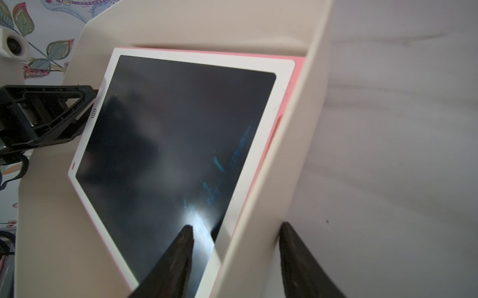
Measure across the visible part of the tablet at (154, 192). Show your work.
Physical size ≈ 19.2 cm
Edge pixels: (123, 276), (208, 52)
Apparent size = √((208 − 123)² + (276 − 52)²) = 240 px
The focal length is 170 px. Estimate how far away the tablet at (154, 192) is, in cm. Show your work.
Depth = focal length × physical size / apparent size = 170 × 19.2 / 240 = 13.6 cm
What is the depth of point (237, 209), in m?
0.100
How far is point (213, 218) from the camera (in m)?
0.109
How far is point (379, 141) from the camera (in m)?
0.095
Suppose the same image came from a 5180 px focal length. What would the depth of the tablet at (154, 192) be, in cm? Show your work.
Depth = focal length × physical size / apparent size = 5180 × 19.2 / 240 = 414.4 cm
